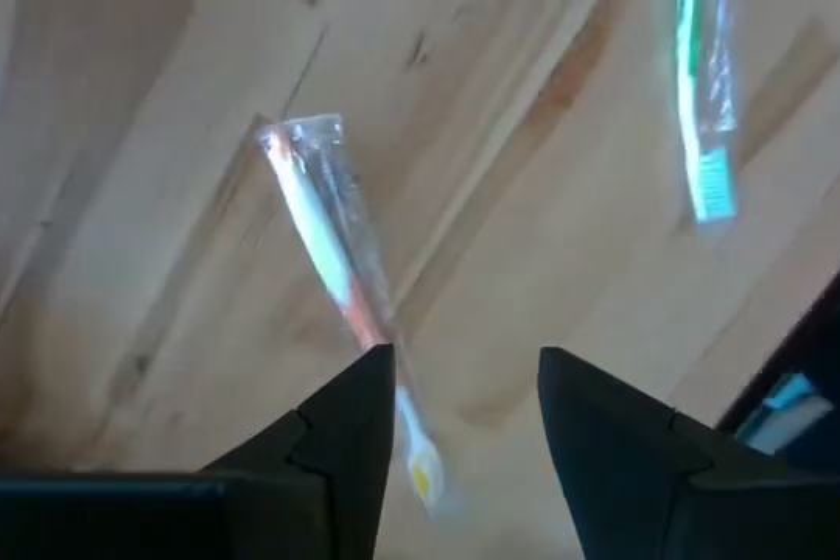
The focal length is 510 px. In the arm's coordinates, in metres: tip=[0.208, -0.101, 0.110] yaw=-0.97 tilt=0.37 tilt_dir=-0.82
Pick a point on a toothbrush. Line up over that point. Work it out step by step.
Toothbrush: at (325, 248)
Going straight down, the gripper lands at: (350, 262)
Error right in the image ≈ -0.010 m
Error up in the image ≈ 0.007 m
Image right, in the arm's axes = (cos(yaw), sin(yaw)) = (cos(-0.97), sin(-0.97)) = (0.565, -0.825)
Image up, in the arm's axes = (-sin(yaw), cos(yaw)) = (0.825, 0.565)
Move = error right * image right + error up * image up = -0.010 * (0.565, -0.825) + 0.007 * (0.825, 0.565) = (0.000, 0.012) m
Goal = tip + move = (0.208, -0.101) + (0.000, 0.012) = (0.208, -0.089) m
Distance to move = sqrt(0.000^2 + 0.012^2) = 0.012 m
Lined up to begin with (within 0.02 m)? 0.012 < 0.02, so yes
